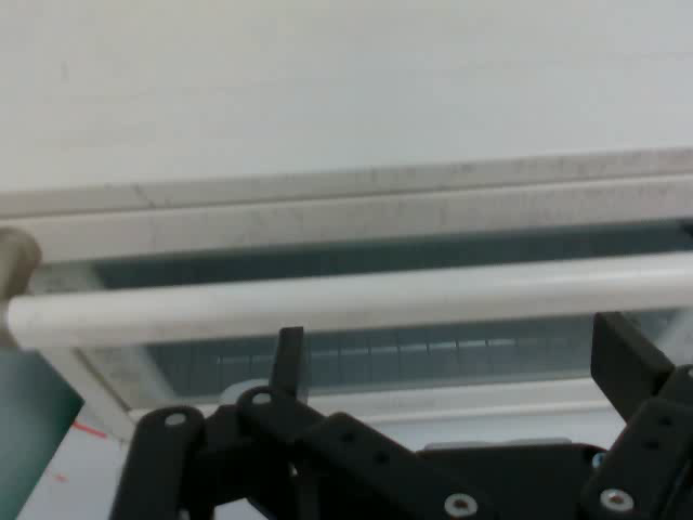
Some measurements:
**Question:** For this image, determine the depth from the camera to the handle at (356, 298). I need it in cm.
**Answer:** The handle at (356, 298) sits 24.8 cm from the camera.

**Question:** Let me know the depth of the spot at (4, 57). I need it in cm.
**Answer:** The range from the camera to the spot at (4, 57) is 30.0 cm.

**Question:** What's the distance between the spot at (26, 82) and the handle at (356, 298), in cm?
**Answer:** Measured in 3D, the distance from the spot at (26, 82) to the handle at (356, 298) is 17.6 cm.

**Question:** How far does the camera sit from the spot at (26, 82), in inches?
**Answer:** From the viewpoint of this photo, the spot at (26, 82) is 11.4 in away.

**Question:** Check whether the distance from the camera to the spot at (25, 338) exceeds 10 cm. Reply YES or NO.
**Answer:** YES.

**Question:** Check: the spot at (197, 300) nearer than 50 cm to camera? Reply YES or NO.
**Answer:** YES.

